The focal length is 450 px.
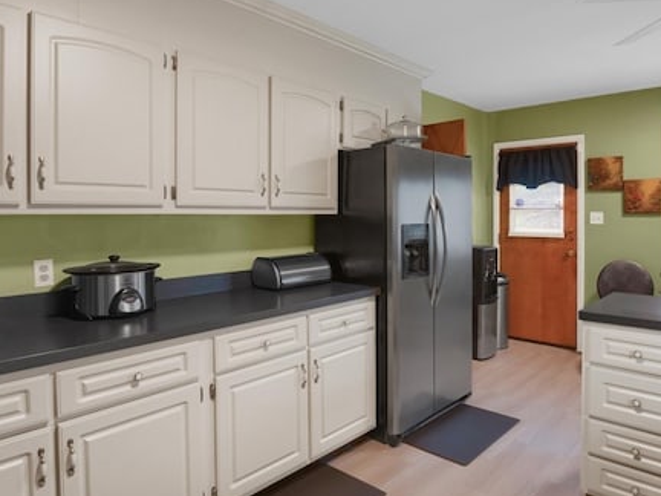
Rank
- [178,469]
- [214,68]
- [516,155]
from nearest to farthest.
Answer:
[178,469], [214,68], [516,155]

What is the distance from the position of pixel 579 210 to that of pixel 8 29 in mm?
4420

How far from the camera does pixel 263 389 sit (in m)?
2.20

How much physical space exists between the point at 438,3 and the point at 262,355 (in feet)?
6.73

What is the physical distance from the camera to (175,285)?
2.49m

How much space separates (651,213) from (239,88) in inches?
145

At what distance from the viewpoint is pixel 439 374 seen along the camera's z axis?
3.00 meters

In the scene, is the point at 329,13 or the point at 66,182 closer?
the point at 66,182

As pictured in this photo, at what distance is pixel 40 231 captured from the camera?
2.11 m

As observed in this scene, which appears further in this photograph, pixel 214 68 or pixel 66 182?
pixel 214 68

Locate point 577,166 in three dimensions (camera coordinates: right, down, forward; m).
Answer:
(2.46, -0.81, 4.21)

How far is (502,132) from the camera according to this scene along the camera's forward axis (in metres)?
4.78

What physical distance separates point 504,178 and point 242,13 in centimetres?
333

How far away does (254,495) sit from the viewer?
2.34m

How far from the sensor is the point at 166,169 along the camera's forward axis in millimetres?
2187

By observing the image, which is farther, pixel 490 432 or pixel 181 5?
pixel 490 432

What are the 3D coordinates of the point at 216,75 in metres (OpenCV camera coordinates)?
(-0.56, -0.87, 2.32)

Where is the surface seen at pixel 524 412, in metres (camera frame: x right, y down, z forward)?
(1.36, 1.14, 3.09)

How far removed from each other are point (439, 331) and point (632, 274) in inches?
84.7

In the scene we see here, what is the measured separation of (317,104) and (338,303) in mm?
1228

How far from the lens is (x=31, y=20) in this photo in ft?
5.87

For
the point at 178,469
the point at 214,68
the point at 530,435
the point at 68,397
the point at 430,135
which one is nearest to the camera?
the point at 68,397

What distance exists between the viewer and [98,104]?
1.96 m
